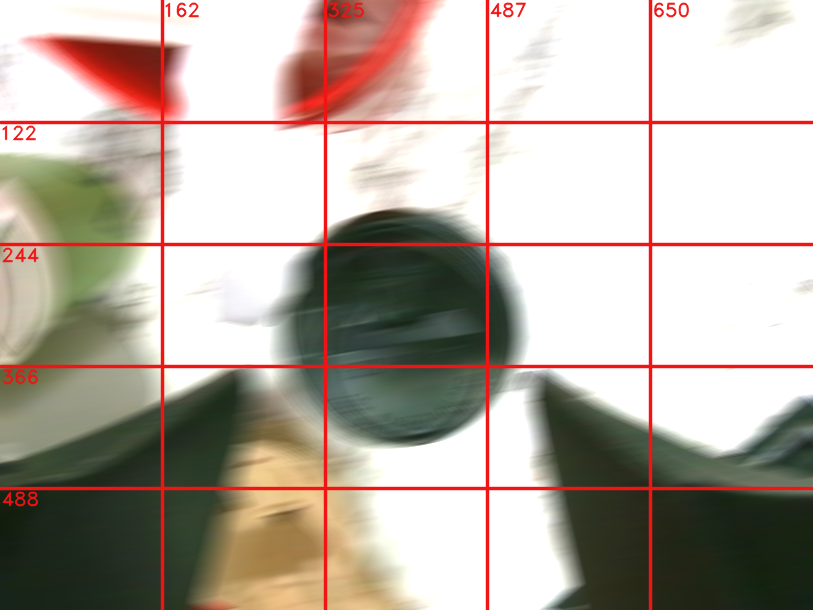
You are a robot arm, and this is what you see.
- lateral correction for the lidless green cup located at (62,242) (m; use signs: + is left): 0.129
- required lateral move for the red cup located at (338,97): left
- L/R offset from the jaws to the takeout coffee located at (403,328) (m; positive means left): -0.004
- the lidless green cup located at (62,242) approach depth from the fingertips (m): 0.062
